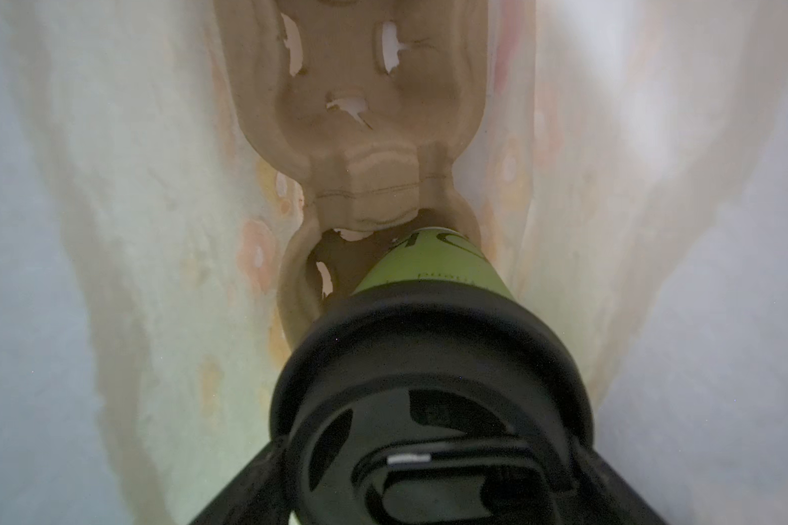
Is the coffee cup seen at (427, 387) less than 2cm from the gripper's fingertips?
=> no
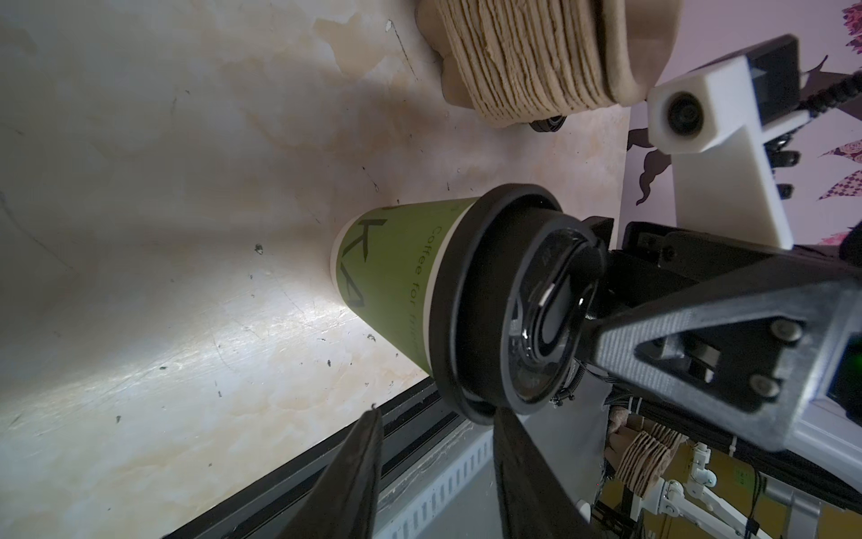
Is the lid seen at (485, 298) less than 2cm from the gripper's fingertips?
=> no
